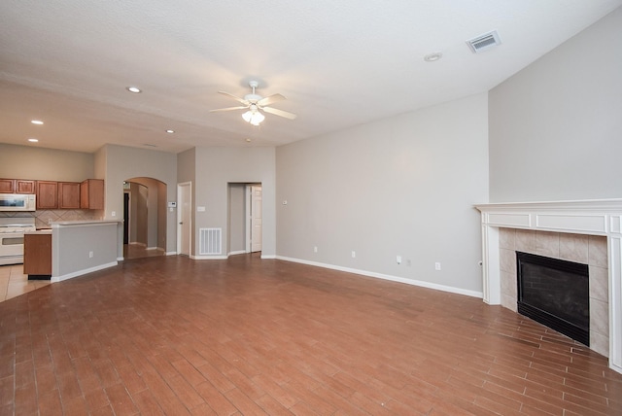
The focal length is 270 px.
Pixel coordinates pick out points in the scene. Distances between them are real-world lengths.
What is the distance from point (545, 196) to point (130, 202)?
1219 centimetres

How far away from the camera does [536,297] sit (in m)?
3.24

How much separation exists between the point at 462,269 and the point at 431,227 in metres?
0.77

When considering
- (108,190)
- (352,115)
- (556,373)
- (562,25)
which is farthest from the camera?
(108,190)

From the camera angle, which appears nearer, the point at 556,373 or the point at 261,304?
the point at 556,373

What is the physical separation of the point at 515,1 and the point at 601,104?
4.14 ft

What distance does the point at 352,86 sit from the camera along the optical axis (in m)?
3.76

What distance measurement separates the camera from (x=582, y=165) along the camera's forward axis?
8.82ft

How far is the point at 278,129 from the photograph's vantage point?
5773 millimetres

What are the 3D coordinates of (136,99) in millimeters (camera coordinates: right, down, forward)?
(-2684, -1667, 4191)

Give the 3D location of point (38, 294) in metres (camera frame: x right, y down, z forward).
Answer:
(-4.26, 1.34, 4.25)

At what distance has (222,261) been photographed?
270 inches

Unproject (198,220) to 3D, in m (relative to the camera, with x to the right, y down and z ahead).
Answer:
(-3.00, 0.32, 7.28)

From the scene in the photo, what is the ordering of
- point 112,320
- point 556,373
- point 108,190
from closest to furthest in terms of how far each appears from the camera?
point 556,373, point 112,320, point 108,190

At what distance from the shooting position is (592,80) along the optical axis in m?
2.59

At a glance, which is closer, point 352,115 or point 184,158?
point 352,115

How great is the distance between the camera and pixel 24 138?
6.32 meters

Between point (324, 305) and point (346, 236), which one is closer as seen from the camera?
point (324, 305)

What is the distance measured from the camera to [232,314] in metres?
3.41

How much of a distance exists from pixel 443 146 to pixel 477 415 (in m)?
3.65

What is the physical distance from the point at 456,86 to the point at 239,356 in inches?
167

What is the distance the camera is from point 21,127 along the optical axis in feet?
18.0

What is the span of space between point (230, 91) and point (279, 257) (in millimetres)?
4445
